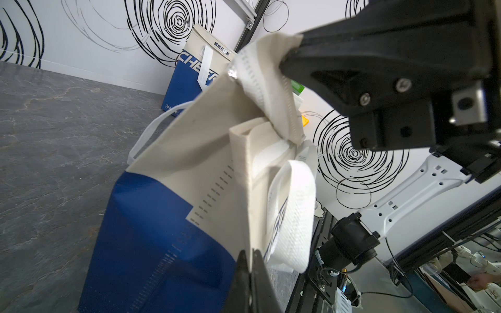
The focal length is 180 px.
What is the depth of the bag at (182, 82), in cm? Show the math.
True size ≈ 26.6 cm
Edge pixels: (163, 109), (216, 38)
Size in the image = √((216 - 163)² + (109 - 38)²) = 89 px
Depth = focal length · true size / size in the image = 180 · 26.6 / 89 = 53.8 cm
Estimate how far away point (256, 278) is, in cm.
7.0
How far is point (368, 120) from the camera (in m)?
0.12
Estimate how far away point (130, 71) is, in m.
0.58
